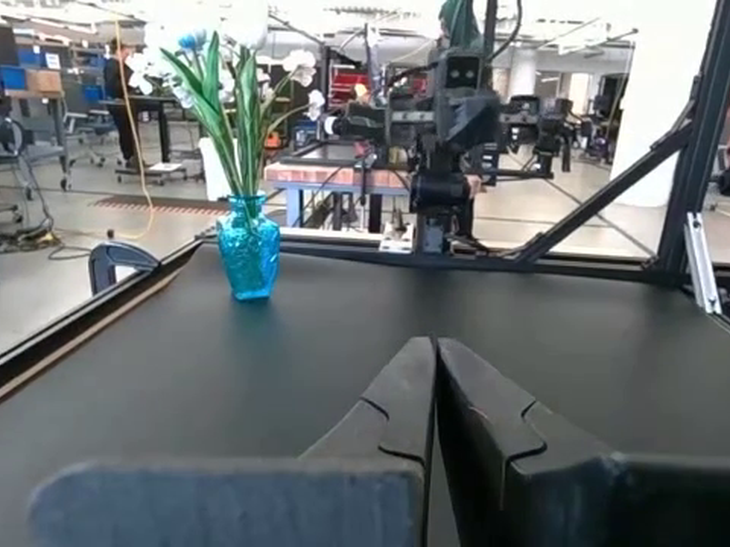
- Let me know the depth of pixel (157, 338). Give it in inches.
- Around 20.4 inches.
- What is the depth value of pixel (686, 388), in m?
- The camera is 0.442 meters from pixel (686, 388).
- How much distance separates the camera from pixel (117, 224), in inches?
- Its depth is about 155.7 inches.
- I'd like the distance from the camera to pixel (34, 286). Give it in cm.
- I'd say 288.0 centimeters.
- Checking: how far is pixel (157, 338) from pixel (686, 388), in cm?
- About 52.3 centimeters, straight-line.
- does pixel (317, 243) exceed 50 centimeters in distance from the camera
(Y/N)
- Y
